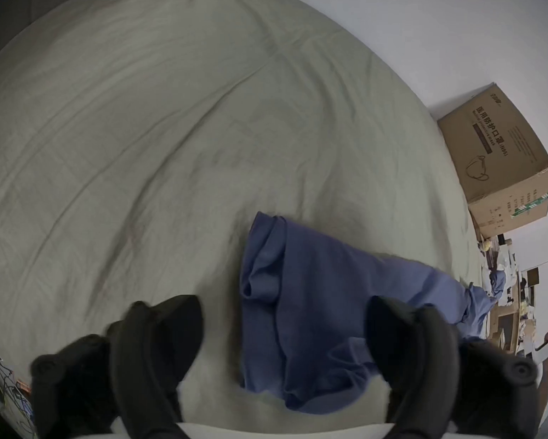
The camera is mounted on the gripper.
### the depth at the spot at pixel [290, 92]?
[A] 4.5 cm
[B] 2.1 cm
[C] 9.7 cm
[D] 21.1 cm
D

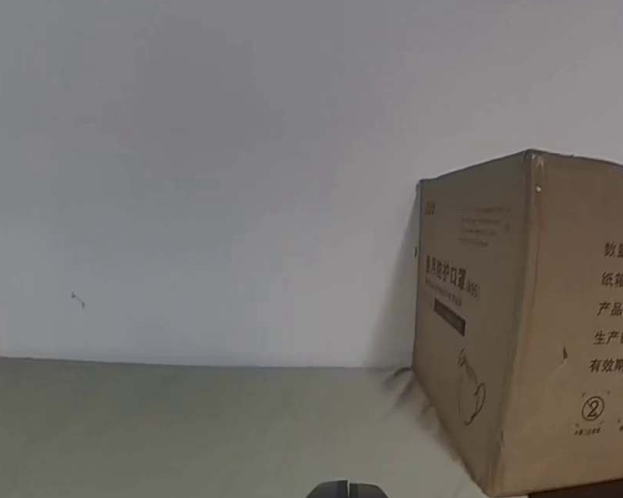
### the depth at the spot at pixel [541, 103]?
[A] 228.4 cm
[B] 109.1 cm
B

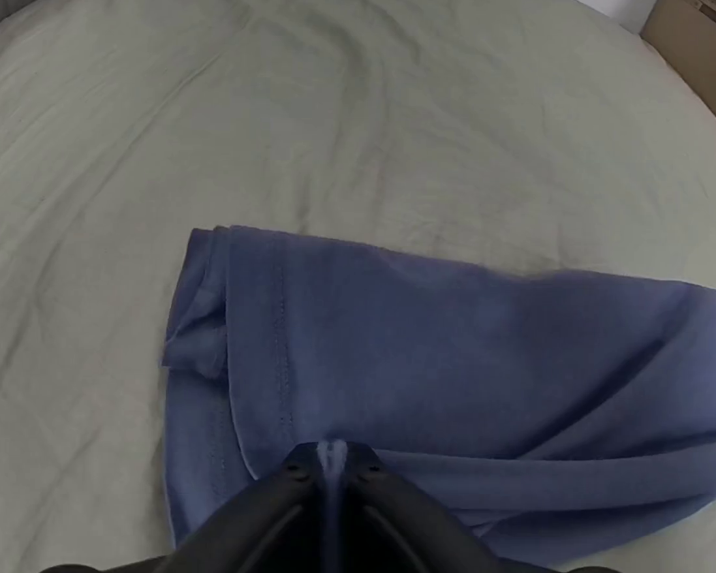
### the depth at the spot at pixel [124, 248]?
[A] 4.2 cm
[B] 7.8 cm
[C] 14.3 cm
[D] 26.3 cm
C

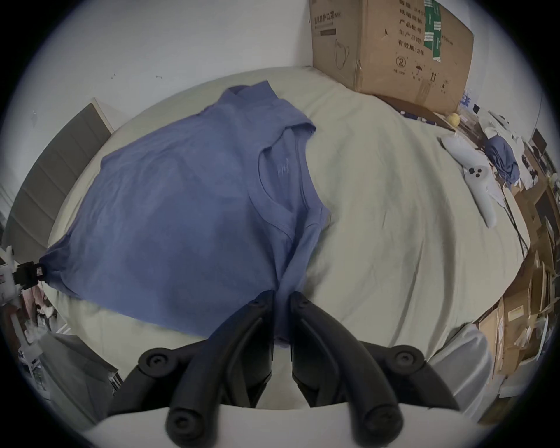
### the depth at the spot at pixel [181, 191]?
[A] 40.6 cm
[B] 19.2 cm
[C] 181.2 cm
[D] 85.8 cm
B

